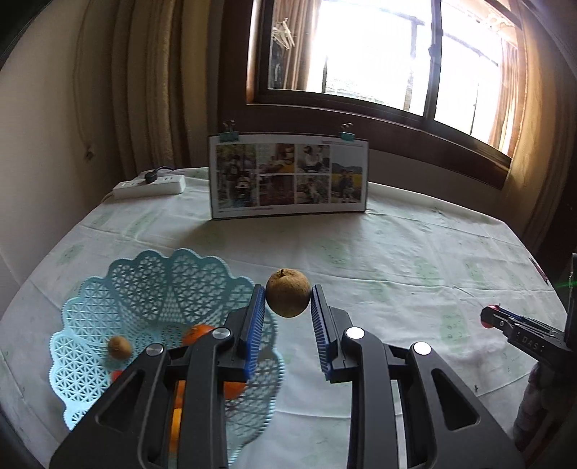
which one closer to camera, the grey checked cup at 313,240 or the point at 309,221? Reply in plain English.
This photo doesn't show any grey checked cup.
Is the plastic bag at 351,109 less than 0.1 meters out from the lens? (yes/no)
No plastic bag in view, so I can't say.
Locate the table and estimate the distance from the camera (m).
397,253, 0.326 meters
